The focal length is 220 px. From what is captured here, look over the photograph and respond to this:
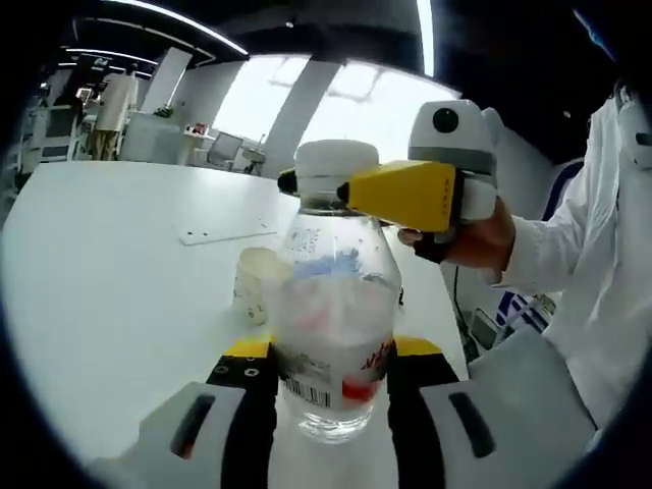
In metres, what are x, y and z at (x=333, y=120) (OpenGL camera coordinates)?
(0.015, 1.648, -2.588)

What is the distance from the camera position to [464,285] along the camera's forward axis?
2096 millimetres

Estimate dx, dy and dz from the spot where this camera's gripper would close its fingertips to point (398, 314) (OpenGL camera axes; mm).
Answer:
(151, -111, -322)

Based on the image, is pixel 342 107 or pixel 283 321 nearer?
pixel 283 321

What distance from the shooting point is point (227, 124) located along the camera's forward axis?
3.355 meters

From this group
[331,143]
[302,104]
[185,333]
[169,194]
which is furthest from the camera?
[302,104]

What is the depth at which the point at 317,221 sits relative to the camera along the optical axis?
78 millimetres

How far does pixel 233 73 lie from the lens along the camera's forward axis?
3181mm

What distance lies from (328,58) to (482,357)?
3.764 metres

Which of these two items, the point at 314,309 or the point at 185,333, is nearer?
the point at 314,309

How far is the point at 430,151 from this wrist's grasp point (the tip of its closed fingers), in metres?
0.151

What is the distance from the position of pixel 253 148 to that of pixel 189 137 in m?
1.113

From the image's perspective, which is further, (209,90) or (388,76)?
(209,90)

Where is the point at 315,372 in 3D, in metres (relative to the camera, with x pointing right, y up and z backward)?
(-0.007, -0.055, -0.079)

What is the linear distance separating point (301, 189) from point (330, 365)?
7.1 centimetres

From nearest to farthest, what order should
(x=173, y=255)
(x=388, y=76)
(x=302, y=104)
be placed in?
(x=173, y=255), (x=388, y=76), (x=302, y=104)

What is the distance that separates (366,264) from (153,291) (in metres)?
0.273

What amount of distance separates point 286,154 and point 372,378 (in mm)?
3190

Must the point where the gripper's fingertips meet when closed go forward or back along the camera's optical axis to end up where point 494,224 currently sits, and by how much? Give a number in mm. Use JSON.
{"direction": "forward", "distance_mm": 26}

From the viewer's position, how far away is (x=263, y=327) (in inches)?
9.96

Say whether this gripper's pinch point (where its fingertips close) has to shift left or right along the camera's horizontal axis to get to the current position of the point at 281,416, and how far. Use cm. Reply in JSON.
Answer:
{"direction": "left", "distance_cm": 4.6}

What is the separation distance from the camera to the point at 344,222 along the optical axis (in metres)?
0.077

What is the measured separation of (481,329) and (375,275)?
71.86 inches

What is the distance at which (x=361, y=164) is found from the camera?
72 millimetres

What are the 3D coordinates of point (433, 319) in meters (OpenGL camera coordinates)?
(0.262, -0.200, -0.488)

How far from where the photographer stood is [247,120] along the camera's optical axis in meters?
3.174

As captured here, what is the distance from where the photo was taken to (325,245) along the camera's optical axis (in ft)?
0.244
